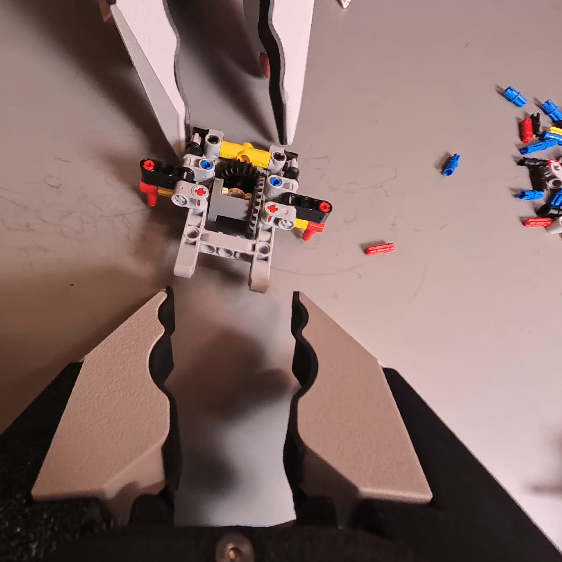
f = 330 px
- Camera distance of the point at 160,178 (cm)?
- 14.6 centimeters
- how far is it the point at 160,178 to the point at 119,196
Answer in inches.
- 1.3 inches
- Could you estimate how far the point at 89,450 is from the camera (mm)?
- 59 millimeters
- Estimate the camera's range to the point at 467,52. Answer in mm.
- 263 millimeters
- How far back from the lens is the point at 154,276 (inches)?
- 6.1 inches
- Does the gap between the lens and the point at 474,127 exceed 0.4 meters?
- no
